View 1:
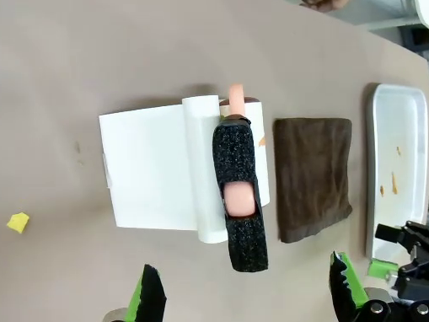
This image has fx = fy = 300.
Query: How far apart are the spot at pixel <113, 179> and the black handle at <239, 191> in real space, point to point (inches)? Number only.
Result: 5.9
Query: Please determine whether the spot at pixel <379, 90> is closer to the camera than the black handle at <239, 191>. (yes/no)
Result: no
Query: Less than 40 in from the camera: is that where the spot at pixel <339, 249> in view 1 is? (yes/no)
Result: yes
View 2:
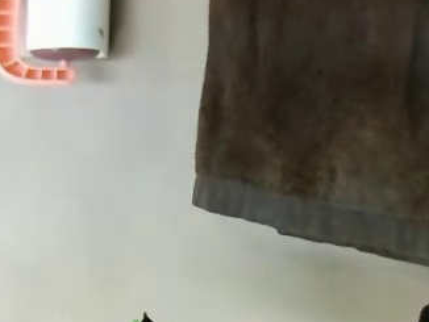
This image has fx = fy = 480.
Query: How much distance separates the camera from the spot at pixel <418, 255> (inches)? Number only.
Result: 7.5
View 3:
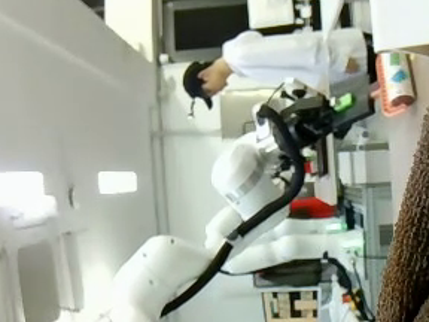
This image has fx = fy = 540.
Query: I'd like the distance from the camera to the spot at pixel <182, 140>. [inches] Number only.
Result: 223.9
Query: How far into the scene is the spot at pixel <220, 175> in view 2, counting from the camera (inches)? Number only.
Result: 9.4
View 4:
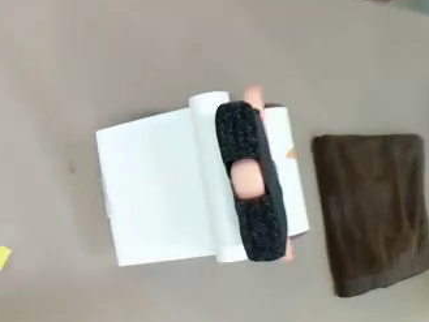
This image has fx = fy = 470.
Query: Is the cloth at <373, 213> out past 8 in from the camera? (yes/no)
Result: yes
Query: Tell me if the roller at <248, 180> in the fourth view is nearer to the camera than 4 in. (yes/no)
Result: no
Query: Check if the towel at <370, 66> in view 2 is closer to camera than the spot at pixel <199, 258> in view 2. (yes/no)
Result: yes
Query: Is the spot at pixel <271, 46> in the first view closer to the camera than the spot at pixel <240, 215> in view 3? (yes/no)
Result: yes
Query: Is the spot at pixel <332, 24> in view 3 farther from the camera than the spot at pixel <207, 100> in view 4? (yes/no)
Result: yes
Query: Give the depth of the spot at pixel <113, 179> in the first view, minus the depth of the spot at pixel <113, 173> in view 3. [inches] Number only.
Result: -176.7
